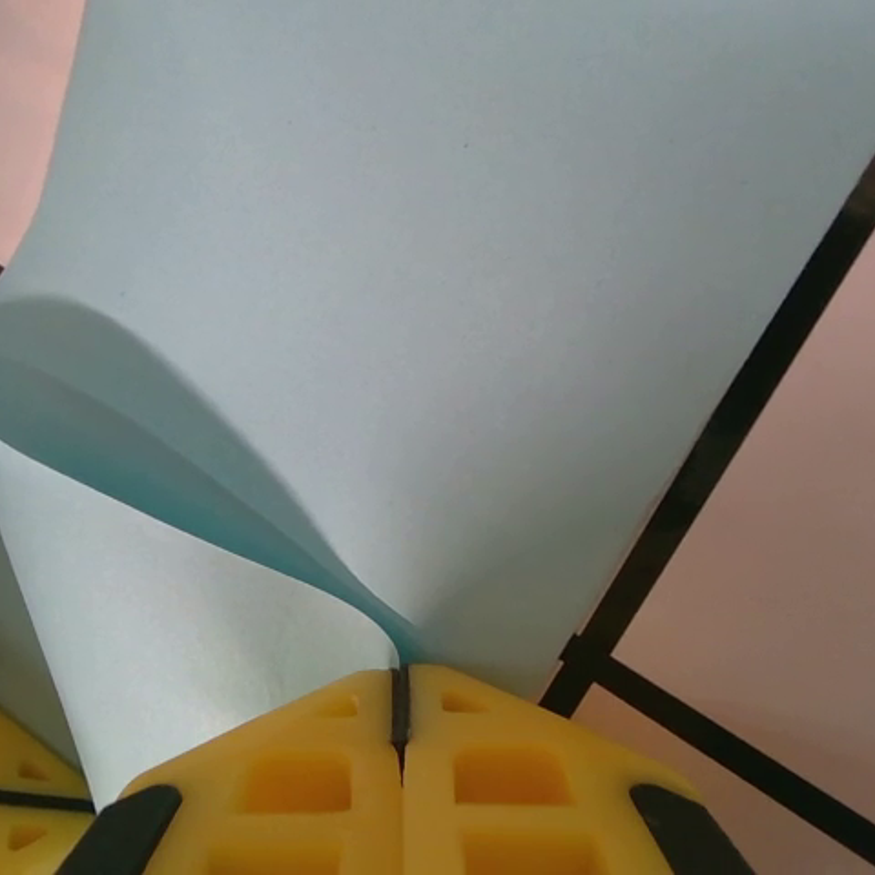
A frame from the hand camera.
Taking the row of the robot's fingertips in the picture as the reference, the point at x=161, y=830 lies below it.
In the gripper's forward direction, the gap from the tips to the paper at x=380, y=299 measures 0.021 m.
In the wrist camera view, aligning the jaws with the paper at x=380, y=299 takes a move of 0.003 m left and 0.048 m up.
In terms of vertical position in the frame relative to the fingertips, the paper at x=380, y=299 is further up.
